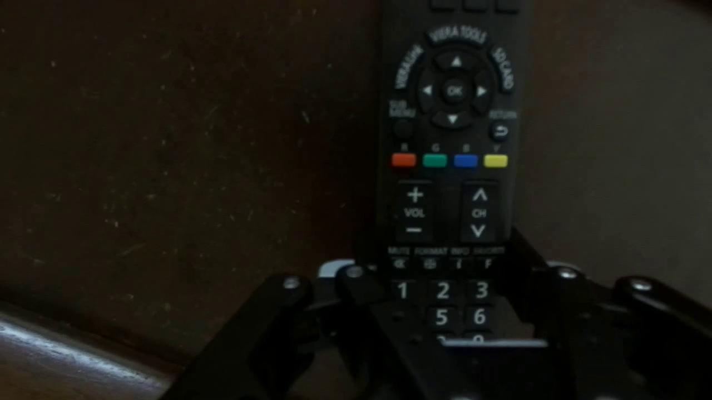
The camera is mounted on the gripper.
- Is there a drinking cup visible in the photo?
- No, there is not.
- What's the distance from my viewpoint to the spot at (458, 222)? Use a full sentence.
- Looking through the camera, the spot at (458, 222) is about 14.7 cm away.
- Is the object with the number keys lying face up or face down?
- It is lying face up.
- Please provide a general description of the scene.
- A black remote control with several groups of buttons lies on a dark brown surface. The black fingers of a gripper reach in from the bottom of the view and partly cover its number buttons. The lighting is dim, and small specks are visible on the surface.
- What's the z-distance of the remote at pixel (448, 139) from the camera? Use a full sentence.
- In camera coordinates, the remote at pixel (448, 139) has a depth of 14.1 cm.
